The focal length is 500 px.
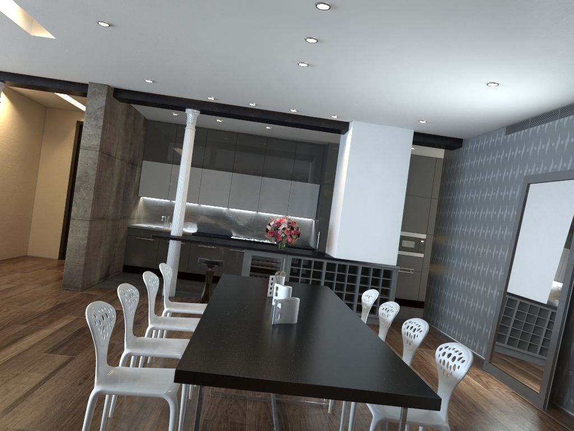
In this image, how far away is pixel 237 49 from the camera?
4829 millimetres

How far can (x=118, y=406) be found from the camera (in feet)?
11.3

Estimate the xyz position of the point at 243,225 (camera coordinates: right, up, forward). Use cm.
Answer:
(-90, -20, 1034)

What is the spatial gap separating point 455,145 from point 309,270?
302cm

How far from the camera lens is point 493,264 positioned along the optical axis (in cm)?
635

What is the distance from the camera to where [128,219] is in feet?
30.8

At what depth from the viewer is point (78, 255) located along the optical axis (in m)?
7.14

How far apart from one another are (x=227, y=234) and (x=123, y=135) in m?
3.08

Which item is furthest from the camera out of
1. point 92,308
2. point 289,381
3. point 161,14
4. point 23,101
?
point 23,101

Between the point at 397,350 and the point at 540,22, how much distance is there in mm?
4051

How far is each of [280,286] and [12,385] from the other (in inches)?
81.2

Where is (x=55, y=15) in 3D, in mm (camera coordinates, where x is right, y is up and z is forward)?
(-2117, 1825, 4541)

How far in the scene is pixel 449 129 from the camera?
280 inches

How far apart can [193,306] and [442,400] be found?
2.76 meters

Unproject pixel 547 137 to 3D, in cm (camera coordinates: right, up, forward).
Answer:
(289, 86, 550)

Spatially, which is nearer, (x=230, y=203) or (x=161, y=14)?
(x=161, y=14)

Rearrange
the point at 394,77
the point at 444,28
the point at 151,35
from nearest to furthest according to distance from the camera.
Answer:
1. the point at 444,28
2. the point at 151,35
3. the point at 394,77

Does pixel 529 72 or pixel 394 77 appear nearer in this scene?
pixel 529 72

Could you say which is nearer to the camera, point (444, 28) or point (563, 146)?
point (444, 28)

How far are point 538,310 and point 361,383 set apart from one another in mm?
3484

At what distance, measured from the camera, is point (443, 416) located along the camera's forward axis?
2.82 metres

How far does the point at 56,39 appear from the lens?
5.28 meters

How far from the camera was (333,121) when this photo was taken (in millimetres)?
7675
